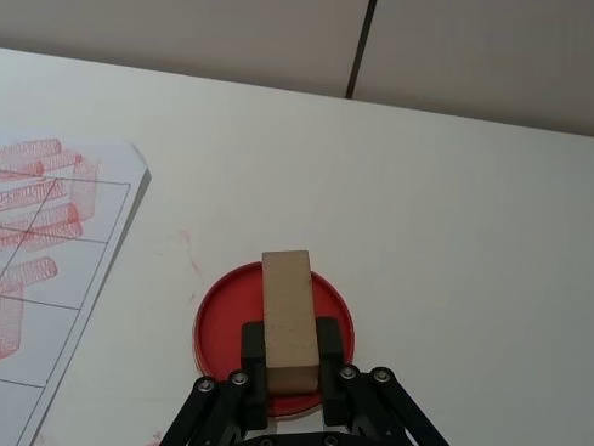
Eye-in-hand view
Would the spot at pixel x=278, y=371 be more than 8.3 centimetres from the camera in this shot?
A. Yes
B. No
A
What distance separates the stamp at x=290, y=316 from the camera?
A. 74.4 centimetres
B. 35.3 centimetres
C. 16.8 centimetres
C
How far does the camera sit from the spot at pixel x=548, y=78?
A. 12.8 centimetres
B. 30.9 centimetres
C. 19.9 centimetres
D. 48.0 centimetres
B
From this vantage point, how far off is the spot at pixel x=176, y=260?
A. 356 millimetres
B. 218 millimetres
B
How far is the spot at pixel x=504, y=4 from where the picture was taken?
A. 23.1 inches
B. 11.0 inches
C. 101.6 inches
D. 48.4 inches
B
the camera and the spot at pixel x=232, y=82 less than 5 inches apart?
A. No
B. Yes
A
